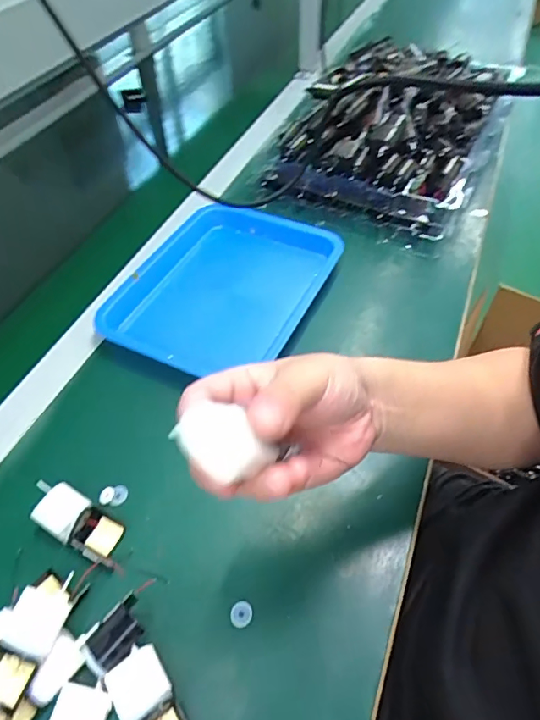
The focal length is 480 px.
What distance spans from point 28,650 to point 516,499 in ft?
1.287

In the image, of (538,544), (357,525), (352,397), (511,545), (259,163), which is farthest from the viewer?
(259,163)

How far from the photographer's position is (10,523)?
474 millimetres

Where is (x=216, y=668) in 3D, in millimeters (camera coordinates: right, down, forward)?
(-41, 236, 364)

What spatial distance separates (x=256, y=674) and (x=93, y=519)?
190mm

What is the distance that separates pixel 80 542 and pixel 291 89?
36.07 inches

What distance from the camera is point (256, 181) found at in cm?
73.3

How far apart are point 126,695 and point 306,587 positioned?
0.155m

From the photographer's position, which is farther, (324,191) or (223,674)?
(324,191)

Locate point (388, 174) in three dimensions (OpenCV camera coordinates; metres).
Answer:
(0.163, -0.256, 0.657)

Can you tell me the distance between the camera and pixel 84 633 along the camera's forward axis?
0.370 metres

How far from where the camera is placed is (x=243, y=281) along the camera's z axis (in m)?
0.658

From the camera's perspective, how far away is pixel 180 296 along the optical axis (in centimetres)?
61.9

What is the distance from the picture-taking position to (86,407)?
542 millimetres

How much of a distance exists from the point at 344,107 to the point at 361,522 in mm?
622

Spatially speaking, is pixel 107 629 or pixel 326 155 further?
pixel 326 155

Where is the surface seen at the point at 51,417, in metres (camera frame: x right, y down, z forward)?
(-0.241, 0.063, 0.523)

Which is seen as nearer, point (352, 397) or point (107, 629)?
point (352, 397)

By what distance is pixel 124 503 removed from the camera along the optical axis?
44.7cm

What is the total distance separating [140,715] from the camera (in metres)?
0.334

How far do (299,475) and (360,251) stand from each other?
501 mm

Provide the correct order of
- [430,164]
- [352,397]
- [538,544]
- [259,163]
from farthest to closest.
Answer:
[259,163] > [430,164] > [538,544] > [352,397]

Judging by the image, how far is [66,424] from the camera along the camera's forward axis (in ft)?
1.745
